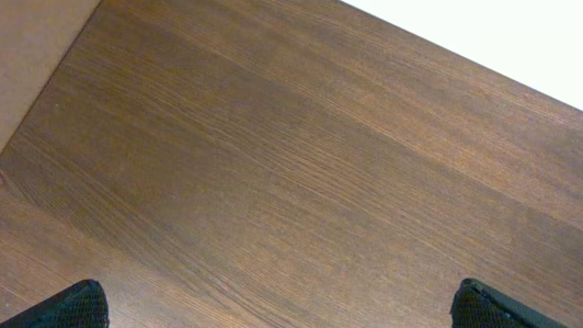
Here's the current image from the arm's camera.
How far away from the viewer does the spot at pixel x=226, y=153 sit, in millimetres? 447 mm
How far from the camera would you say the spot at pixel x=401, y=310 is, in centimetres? 41.5 cm
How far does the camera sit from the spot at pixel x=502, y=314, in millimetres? 75 mm
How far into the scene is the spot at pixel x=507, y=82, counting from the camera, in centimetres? 47.6 cm
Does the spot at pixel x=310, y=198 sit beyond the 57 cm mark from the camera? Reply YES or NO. NO
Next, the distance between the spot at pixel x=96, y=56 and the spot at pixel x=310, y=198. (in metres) 0.340 m
